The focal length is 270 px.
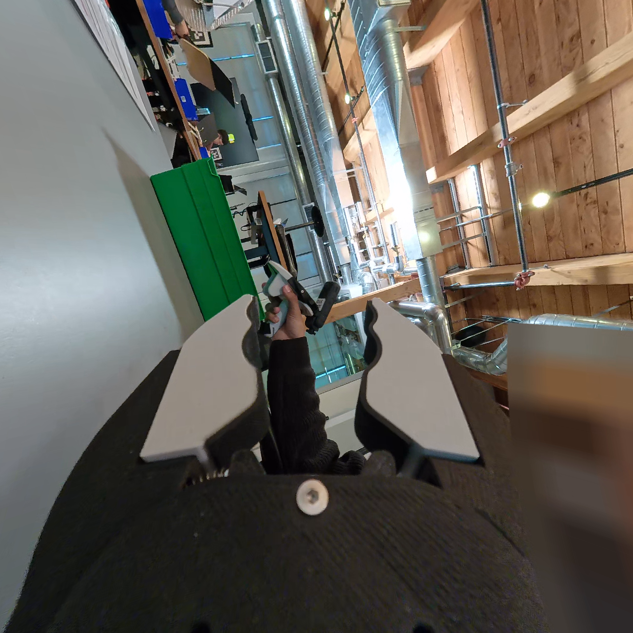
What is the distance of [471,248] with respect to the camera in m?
3.293

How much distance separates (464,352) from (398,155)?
2.175 m

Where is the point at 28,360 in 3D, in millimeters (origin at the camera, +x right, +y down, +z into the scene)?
(-118, 18, 109)

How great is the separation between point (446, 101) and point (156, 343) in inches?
157.27

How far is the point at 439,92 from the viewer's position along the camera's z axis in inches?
118.74

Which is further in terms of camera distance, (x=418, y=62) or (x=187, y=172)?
(x=418, y=62)

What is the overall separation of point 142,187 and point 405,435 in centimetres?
43.9

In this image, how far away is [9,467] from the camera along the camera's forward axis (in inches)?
3.51

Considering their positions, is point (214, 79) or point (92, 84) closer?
point (92, 84)

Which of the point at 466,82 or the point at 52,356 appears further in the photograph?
the point at 466,82

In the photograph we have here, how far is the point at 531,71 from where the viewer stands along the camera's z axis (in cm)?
216.4

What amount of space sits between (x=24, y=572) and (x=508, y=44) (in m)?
3.660

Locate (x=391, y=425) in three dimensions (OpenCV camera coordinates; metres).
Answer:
(0.019, 0.027, 0.067)

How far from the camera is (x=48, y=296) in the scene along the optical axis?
131 millimetres

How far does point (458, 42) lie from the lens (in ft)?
8.731

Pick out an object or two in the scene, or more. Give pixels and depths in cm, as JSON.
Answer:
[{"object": "green bin", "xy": [205, 233], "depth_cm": 44.0}, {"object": "dark sleeve", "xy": [294, 394], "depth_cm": 54.1}]

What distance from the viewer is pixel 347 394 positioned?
3.997 metres

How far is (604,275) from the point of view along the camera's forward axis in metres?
1.830
